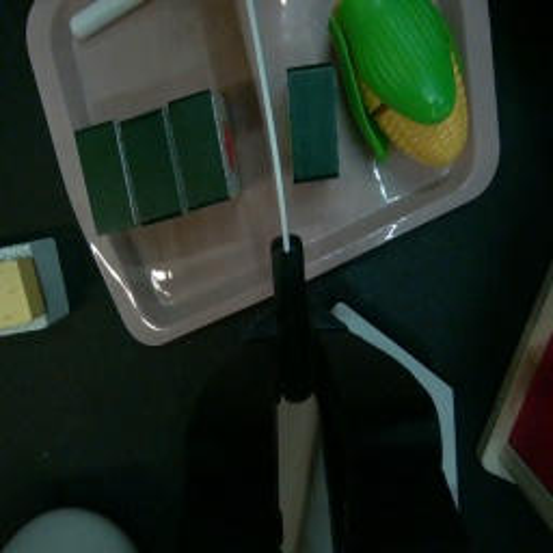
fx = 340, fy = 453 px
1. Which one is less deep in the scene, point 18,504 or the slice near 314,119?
the slice near 314,119
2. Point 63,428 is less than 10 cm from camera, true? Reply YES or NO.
NO
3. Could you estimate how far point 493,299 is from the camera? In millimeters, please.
196 mm
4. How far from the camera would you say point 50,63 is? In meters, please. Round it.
0.18 m
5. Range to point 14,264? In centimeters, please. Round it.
17 cm
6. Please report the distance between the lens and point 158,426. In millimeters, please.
216 mm
